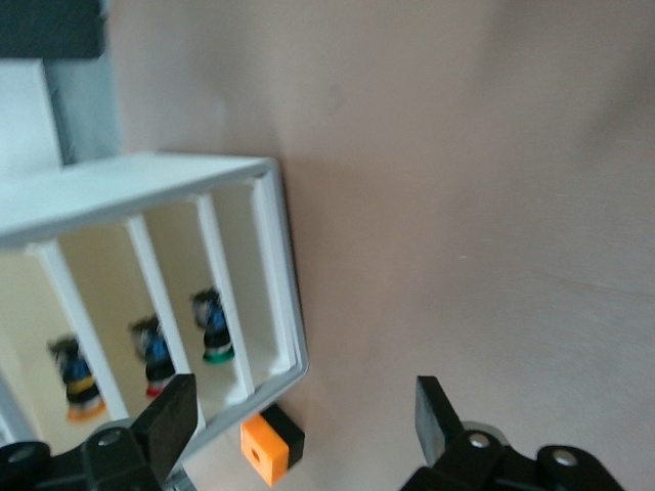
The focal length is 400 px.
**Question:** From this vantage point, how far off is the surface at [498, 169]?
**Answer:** about 26.6 cm

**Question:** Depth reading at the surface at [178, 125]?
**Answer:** about 56.3 cm

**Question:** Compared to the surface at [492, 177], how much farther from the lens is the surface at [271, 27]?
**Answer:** about 10.2 cm

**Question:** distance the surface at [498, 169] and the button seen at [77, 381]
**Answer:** about 39.1 cm

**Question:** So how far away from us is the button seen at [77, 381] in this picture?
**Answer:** about 35.3 cm

